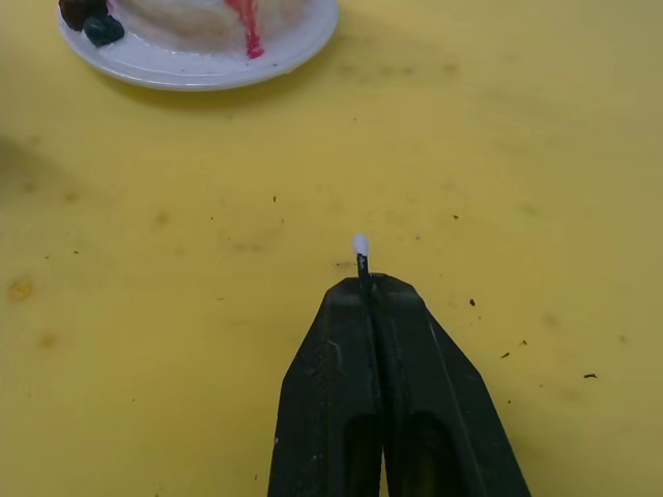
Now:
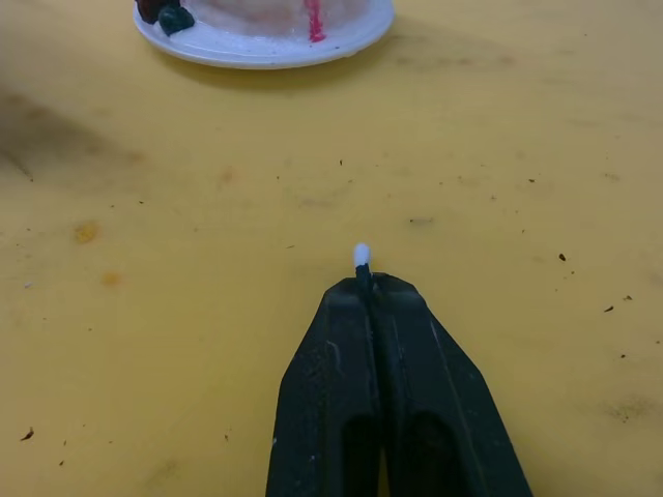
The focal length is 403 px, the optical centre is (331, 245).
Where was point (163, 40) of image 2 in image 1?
[92, 56]
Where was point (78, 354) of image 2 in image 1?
[20, 421]
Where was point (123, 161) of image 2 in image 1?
[57, 201]
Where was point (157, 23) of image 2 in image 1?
[84, 34]
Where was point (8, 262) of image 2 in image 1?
out of view
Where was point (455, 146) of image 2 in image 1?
[389, 176]
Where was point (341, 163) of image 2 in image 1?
[274, 199]
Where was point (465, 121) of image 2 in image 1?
[402, 146]
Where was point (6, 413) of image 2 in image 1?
out of view
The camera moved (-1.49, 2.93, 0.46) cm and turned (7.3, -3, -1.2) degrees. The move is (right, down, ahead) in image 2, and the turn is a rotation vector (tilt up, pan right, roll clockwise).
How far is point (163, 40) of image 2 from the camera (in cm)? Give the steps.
Same point in image 1: (92, 56)
Lens distortion: small
Without the rotation = (92, 56) rotated by (-7.3, 3, 1.2) degrees = (134, 115)
Parallax in y = 115 − 40 = 75 px
Pixels from centre = 115 − 245 = -130 px
Depth = (focal length × move down − pixels from centre × move ahead) ÷ parallax = (403 × 2.93 − (-130) × 0.46) ÷ 75 = (1180.79 − (-59.8)) ÷ 75 = 1240.59 ÷ 75 = 16.5 cm
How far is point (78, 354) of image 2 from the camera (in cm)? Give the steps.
Same point in image 1: (20, 421)
Lens distortion: small
Without the rotation = (20, 421) rotated by (-7.3, 3, 1.2) degrees = (30, 471)
Parallax in y = 471 − 354 = 117 px
Pixels from centre = 471 − 245 = 226 px
Depth = (focal length × move down − pixels from centre × move ahead) ÷ parallax = (403 × 2.93 − 226 × 0.46) ÷ 117 = (1180.79 − 103.96) ÷ 117 = 1076.83 ÷ 117 = 9.2 cm
